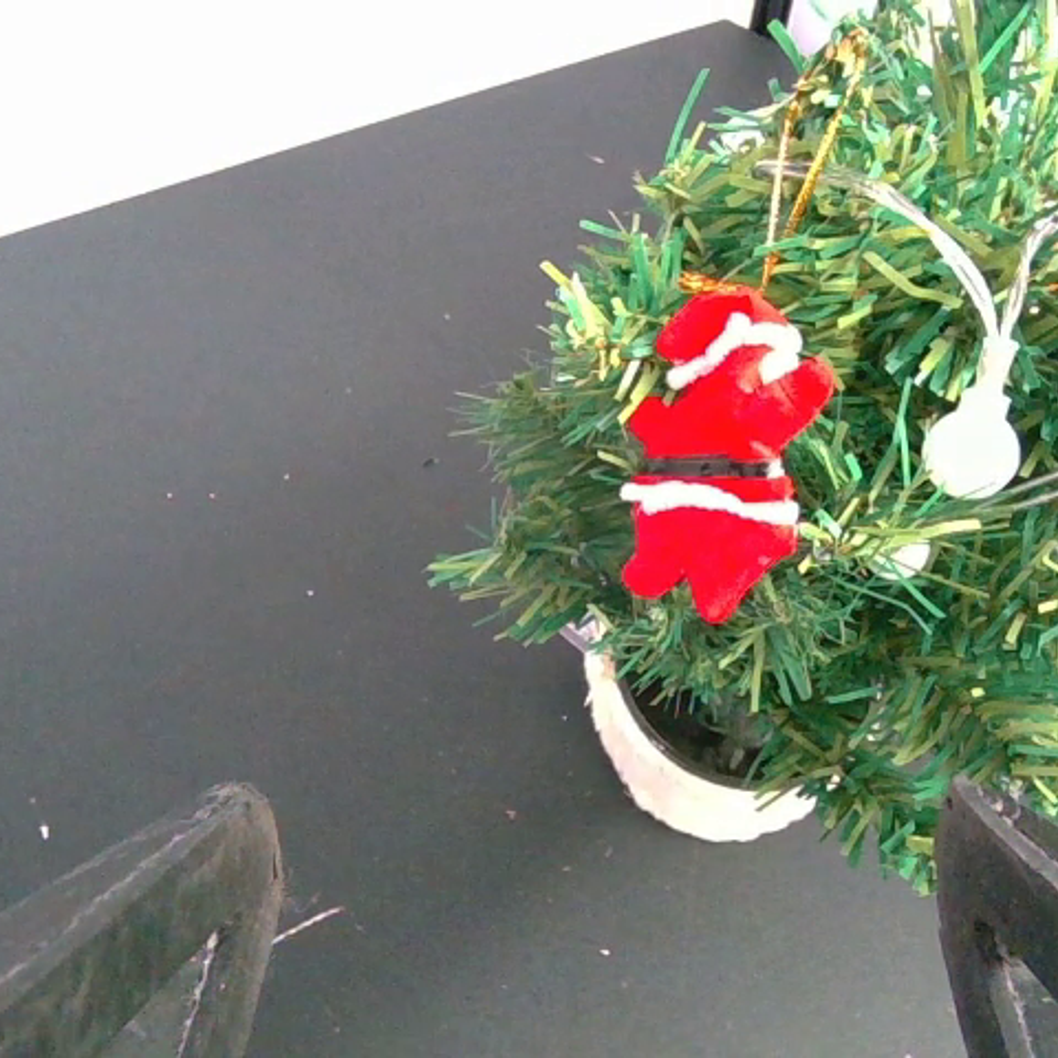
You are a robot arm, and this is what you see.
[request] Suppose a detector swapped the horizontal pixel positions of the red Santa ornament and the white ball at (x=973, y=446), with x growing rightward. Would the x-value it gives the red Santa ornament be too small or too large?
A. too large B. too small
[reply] A
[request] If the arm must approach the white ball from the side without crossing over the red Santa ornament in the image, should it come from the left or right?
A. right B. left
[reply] A
